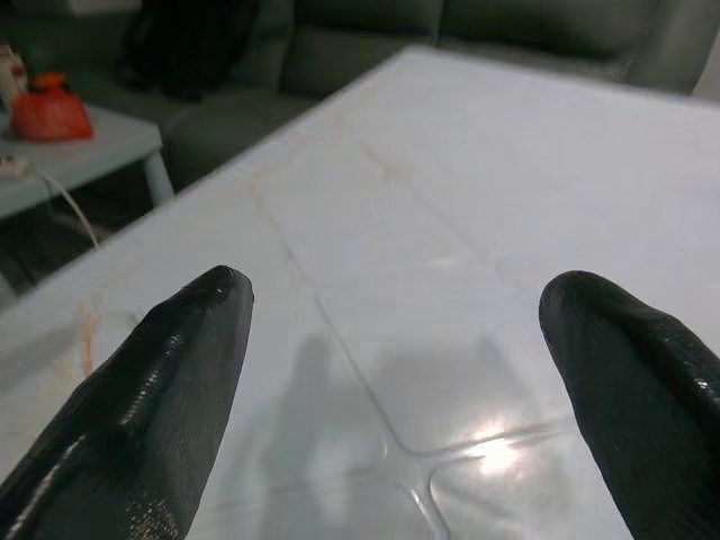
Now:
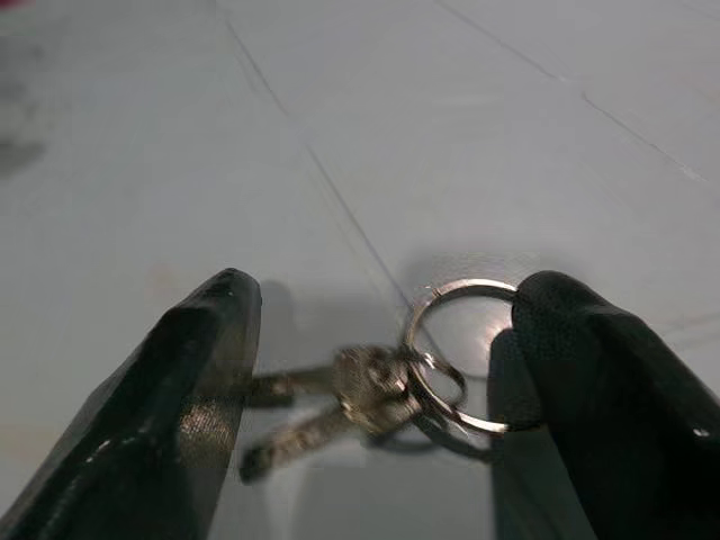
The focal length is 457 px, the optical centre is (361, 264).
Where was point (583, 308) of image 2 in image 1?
on the gripper
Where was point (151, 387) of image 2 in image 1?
on the gripper
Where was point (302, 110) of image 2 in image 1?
[431, 468]
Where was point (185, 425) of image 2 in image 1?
on the gripper
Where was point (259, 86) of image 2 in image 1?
[380, 423]
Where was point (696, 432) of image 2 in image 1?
on the gripper
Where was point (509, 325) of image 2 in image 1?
out of view
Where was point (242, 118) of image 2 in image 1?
[375, 479]
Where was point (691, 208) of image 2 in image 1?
out of view
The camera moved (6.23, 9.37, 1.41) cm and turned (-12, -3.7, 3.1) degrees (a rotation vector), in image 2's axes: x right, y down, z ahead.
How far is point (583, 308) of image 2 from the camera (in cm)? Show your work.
In image 1: it moves with the camera, so can't triangulate
Depth by eye: about 7.6 cm
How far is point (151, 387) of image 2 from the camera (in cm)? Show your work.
In image 1: it moves with the camera, so can't triangulate
Depth by eye: about 6.0 cm
